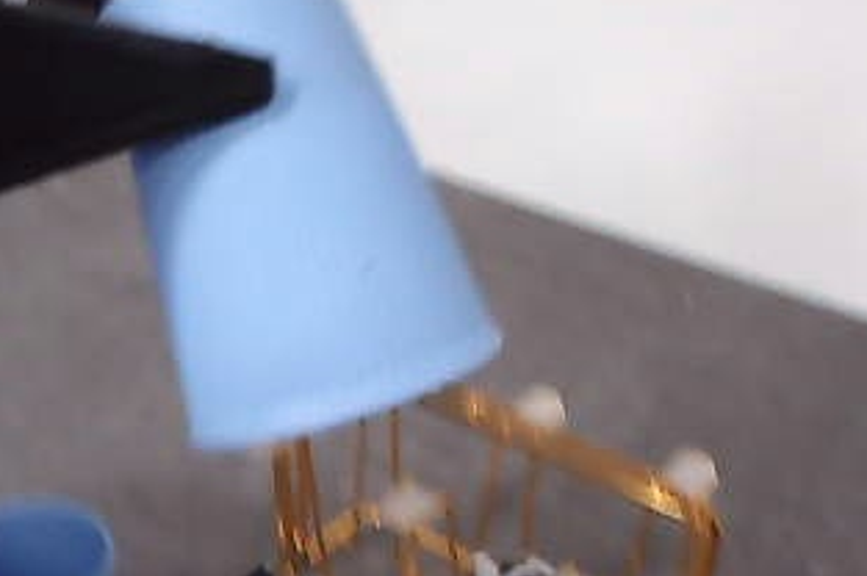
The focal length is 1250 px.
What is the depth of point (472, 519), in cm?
72.6
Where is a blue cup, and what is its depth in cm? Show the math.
Position in the image: (314, 278)
Edge pixels: (148, 235), (410, 148)
Apparent span = sqrt((410 - 148)**2 + (235 - 148)**2) = 276 px
Physical span ~ 6.1 cm
Depth = focal length * physical span / apparent span = 1250 * 6.1 / 276 = 27.6 cm
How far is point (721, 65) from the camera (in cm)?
87.6
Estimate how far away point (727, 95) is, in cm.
88.4
